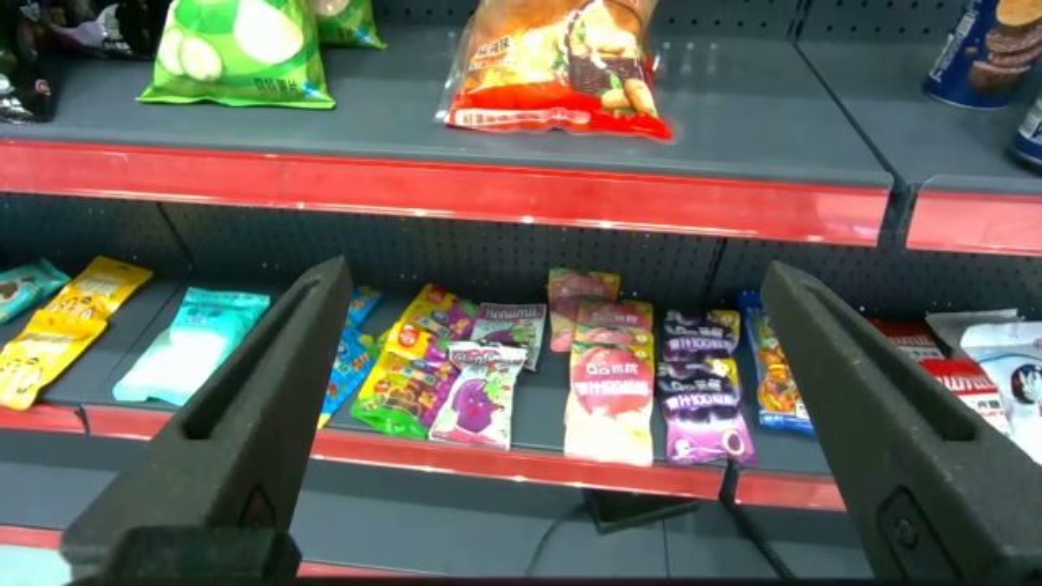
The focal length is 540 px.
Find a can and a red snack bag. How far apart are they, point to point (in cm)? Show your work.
Can: pixel (993, 48), depth ≈ 43.9 cm
Red snack bag: pixel (551, 70), depth ≈ 40.8 cm
Offset across the image ≈ 36.7 cm
Depth offset = 43.9 − 40.8 = 3.1 cm
Distance = √(offset across the image² + depth offset²) = √(36.7² + 3.1²) = 36.8 cm
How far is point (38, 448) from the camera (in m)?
1.223
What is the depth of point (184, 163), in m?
0.409
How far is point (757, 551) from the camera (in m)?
0.972
